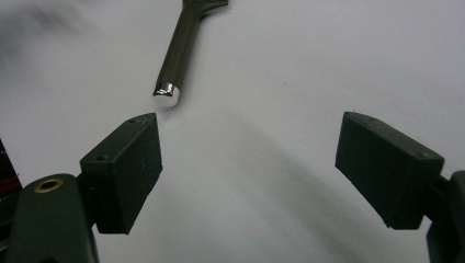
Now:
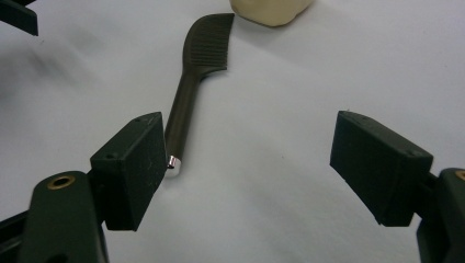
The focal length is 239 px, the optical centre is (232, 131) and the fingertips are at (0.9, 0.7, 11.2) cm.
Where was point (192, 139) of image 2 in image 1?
[193, 73]
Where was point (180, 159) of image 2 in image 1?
[179, 89]
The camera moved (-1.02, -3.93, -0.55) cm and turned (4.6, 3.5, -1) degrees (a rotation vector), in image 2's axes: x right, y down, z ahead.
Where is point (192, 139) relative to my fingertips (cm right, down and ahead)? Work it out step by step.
In image 1: (193, 73)
Lens distortion: small
Corrected for the turn = (193, 73) rotated by (-4.6, -3.5, 1) degrees = (179, 92)
Shift in y = 92 - 139 = -47 px
Pixels from centre = 92 - 131 = -39 px
Depth = (focal length * move down - pixels from centre * move ahead) / shift = (239 * (-3.93) - (-39) * (-0.55)) / (-47) = (-939.27 - 21.45) / (-47) = -960.72 / (-47) = 20.4 cm
Right of the camera = (x - centre x) * depth / focal length = (192 - 232) * 20.4 / 239 = -3.4 cm
Down from the camera = (y - centre y) * depth / focal length = (139 - 131) * 20.4 / 239 = 0.7 cm
Offset = (right, down, depth) - fingertips = (-3.4, 0.7, 20.4) - (0.9, 0.7, 11.2) = (-4.3, 0.0, 9.2) cm
Would closing now pinch that exact spot? no
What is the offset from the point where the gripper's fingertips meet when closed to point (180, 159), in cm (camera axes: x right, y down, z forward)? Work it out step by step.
In image 1: (179, 89)
Lens distortion: small
Corrected for the turn = (179, 89) rotated by (-4.6, -3.5, 1) degrees = (165, 107)
Shift in y = 107 - 159 = -52 px
Pixels from centre = 107 - 131 = -24 px
Depth = (focal length * move down - pixels from centre * move ahead) / shift = (239 * (-3.93) - (-24) * (-0.55)) / (-52) = (-939.27 - 13.2) / (-52) = -952.47 / (-52) = 18.3 cm
Right of the camera = (x - centre x) * depth / focal length = (180 - 232) * 18.3 / 239 = -4.0 cm
Down from the camera = (y - centre y) * depth / focal length = (159 - 131) * 18.3 / 239 = 2.1 cm
Offset = (right, down, depth) - fingertips = (-4.0, 2.1, 18.3) - (0.9, 0.7, 11.2) = (-4.9, 1.4, 7.1) cm
Would closing now pinch that exact spot? no
